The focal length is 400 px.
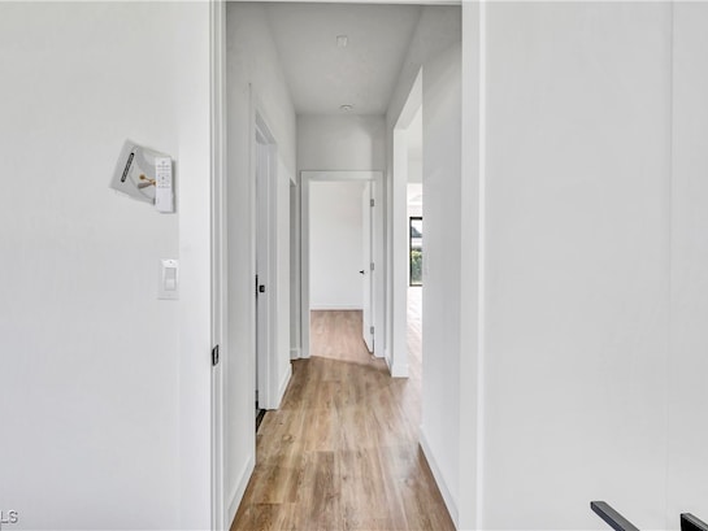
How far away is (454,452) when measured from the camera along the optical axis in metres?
1.71

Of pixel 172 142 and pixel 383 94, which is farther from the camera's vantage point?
pixel 383 94

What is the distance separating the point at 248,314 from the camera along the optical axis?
2049 millimetres

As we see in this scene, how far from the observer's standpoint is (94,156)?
1196 millimetres

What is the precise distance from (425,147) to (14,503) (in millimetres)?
2278

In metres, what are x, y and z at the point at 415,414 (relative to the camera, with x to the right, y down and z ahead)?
(0.43, 1.06, 2.82)

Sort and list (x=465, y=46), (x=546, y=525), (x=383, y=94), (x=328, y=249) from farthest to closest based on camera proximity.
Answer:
(x=328, y=249), (x=383, y=94), (x=465, y=46), (x=546, y=525)

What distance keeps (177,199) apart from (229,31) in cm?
124

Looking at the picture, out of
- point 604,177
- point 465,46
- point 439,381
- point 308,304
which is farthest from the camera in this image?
point 308,304

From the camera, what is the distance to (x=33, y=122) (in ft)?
3.91

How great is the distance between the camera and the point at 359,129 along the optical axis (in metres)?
4.21

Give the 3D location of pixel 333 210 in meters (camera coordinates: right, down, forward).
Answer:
(-0.41, -1.05, 7.59)

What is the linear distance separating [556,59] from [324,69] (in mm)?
2720

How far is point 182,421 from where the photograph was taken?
1.21 metres

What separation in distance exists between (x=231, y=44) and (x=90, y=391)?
166cm

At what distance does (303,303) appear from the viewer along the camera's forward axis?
425cm

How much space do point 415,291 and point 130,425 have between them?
376 inches

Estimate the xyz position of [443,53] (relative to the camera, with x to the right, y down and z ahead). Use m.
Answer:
(0.43, -1.02, 1.91)

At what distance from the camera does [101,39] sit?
3.89ft

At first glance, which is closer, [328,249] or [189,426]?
[189,426]

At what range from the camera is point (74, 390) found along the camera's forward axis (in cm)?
122

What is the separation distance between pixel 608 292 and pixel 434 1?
1.36m

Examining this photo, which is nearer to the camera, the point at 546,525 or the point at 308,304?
the point at 546,525
